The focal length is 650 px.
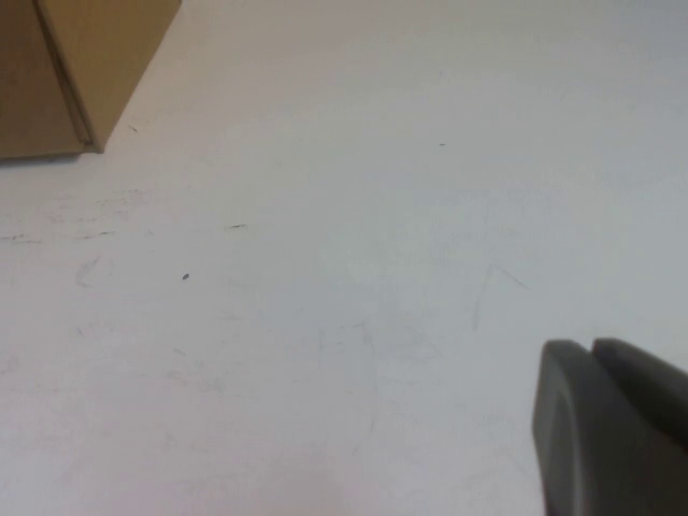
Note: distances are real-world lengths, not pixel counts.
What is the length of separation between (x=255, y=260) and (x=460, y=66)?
265mm

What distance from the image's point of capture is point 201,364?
302mm

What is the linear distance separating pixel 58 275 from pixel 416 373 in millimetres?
211

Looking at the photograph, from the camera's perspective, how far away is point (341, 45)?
1.872 feet

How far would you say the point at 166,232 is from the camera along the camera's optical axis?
38.5cm

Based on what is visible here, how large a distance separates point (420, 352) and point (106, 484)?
142 mm

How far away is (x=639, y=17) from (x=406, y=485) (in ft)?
1.580

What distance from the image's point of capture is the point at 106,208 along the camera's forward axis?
1.354 ft

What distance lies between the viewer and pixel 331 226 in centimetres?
37.3

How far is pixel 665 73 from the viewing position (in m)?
0.470

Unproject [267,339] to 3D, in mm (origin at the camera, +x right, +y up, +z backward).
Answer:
(-32, -32, -310)

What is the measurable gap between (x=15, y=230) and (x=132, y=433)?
19.4cm

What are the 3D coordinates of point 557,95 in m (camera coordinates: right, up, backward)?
(0.157, 0.125, -0.461)

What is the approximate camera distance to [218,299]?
0.336 m

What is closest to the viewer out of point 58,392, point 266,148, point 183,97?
point 58,392

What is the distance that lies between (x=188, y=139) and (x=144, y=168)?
4.3cm

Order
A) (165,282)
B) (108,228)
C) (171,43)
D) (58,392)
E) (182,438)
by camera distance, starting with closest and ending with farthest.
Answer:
(182,438) < (58,392) < (165,282) < (108,228) < (171,43)

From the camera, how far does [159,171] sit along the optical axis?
440 mm

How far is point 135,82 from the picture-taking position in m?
0.547

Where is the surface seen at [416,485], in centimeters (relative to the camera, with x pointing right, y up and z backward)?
(3.1, -8.0, -24.4)

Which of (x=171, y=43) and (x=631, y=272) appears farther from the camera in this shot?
(x=171, y=43)

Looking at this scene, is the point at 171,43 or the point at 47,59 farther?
the point at 171,43

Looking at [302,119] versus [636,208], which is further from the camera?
[302,119]
